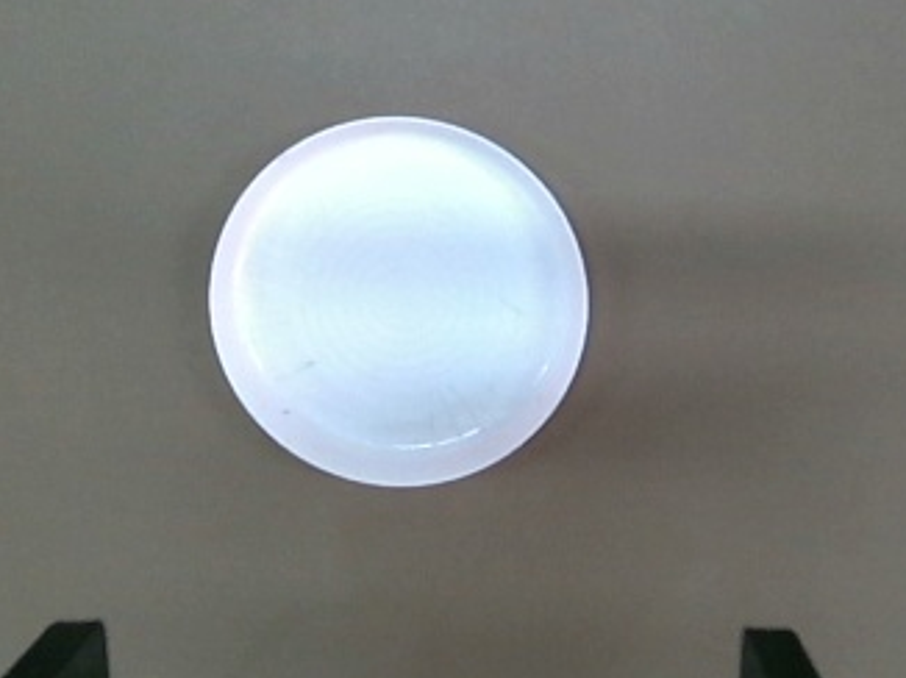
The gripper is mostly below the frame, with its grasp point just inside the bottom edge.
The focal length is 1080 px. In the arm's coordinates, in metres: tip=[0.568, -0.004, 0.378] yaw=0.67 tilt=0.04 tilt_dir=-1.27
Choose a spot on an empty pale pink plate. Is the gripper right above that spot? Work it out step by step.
Empty pale pink plate: pixel (396, 301)
Going straight down, the gripper lands at: (488, 267)
Gap right in the image ≈ -0.047 m
Gap up in the image ≈ -0.016 m
Image right, in the arm's axes = (cos(yaw), sin(yaw)) = (cos(0.67), sin(0.67)) = (0.784, 0.621)
Image up, in the arm's axes = (-sin(yaw), cos(yaw)) = (-0.621, 0.784)
Move = gap right × image right + gap up × image up = -0.047 × (0.784, 0.621) + (-0.016) × (-0.621, 0.784) = (-0.027, -0.042) m
Goal = tip + move = (0.568, -0.004) + (-0.027, -0.042) = (0.541, -0.046) m
Length of the move = √((-0.027)² + (-0.042)²) = 0.050 m
Lined up (within 0.02 m)? 0.050 ≥ 0.02, so no
